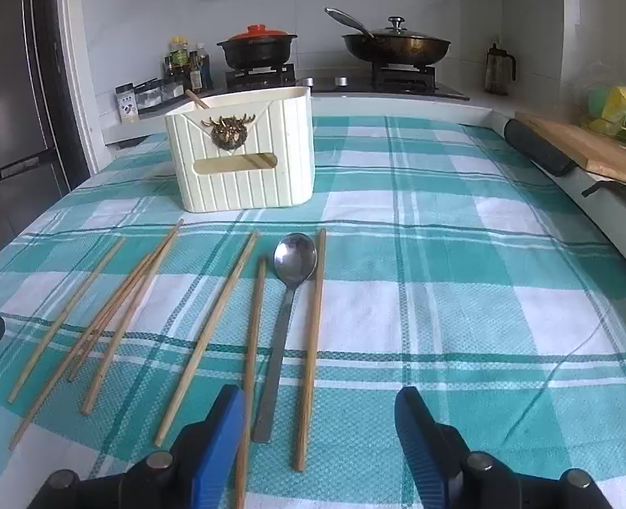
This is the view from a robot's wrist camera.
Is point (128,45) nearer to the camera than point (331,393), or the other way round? It's point (331,393).
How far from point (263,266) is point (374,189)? That's roughly 199mm.
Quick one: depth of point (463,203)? I'd estimate 391mm.
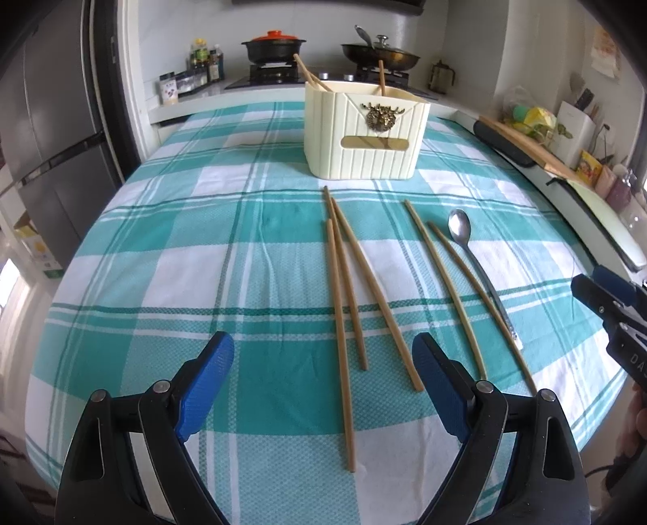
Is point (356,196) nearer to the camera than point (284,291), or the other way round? It's point (284,291).
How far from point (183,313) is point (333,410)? That's roughly 143mm.
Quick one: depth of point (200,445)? I'd estimate 120mm.
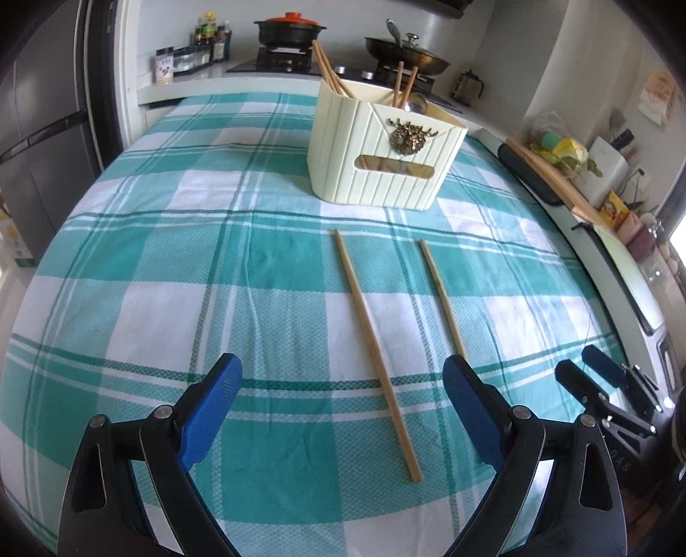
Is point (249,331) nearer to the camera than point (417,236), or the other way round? It's point (249,331).
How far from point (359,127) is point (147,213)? That's roughly 245mm.
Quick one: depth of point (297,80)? I'd estimate 515mm.
